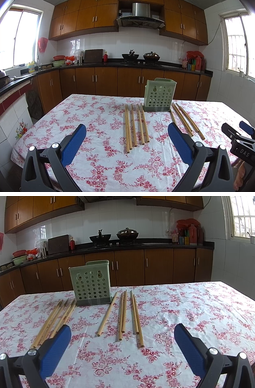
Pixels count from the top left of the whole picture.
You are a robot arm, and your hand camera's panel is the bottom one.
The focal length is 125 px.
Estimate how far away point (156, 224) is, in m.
1.841
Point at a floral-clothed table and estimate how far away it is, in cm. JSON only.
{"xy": [194, 313], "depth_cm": 33.2}
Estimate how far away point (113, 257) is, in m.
1.486
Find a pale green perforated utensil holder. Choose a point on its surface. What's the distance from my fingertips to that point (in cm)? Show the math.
Where the fingertips would meet: pixel (124, 325), depth ≈ 12.9 cm
Pale green perforated utensil holder: pixel (91, 284), depth ≈ 39.7 cm
Forward = object depth - fingertip depth = 39.7 - 12.9 = 26.8 cm
Right of the fingertips ≈ -10.4 cm
Down from the fingertips ≈ -5.8 cm
Total distance = √(forward² + right² + down²) = √(26.8² + (-10.4)² + (-5.8)²) = 29.3 cm
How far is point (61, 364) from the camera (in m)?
0.195
